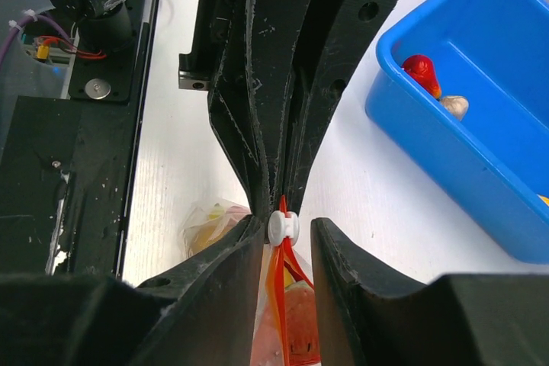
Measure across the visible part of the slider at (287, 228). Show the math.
Real span ≈ 1.5 cm
Opposite edges: (268, 228), (299, 228)
Span in the image = 299 - 268 = 31 px
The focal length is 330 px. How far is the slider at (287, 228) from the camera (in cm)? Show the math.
Distance = focal length · real span / span in the image = 330 · 1.5 / 31 = 16.0 cm
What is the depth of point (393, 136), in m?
0.479
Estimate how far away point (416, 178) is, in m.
0.480
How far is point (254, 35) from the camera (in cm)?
11.8
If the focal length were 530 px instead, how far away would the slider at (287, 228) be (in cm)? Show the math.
Distance = focal length · real span / span in the image = 530 · 1.5 / 31 = 25.6 cm
